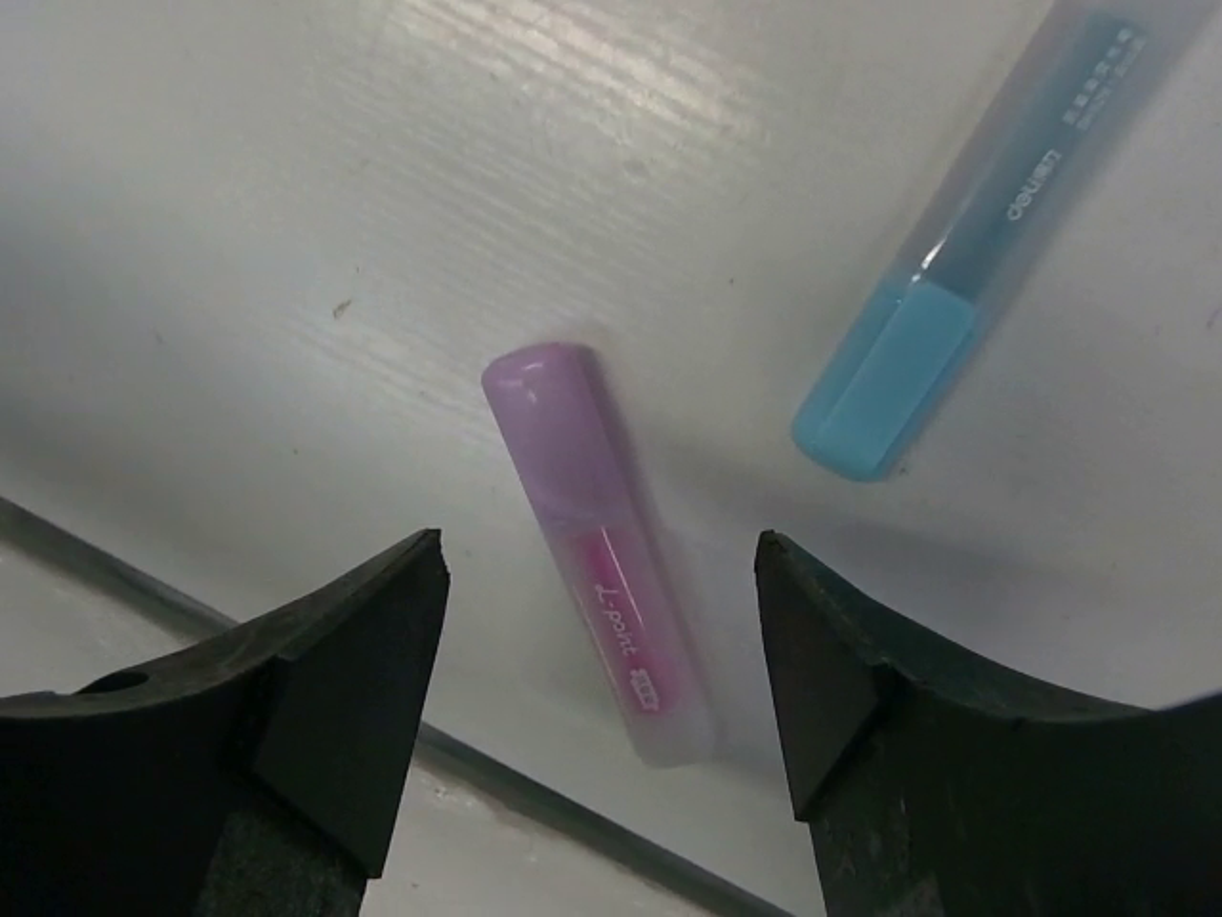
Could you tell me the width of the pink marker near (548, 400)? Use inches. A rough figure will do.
1 in
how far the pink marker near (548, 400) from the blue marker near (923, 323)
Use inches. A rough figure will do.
3 in
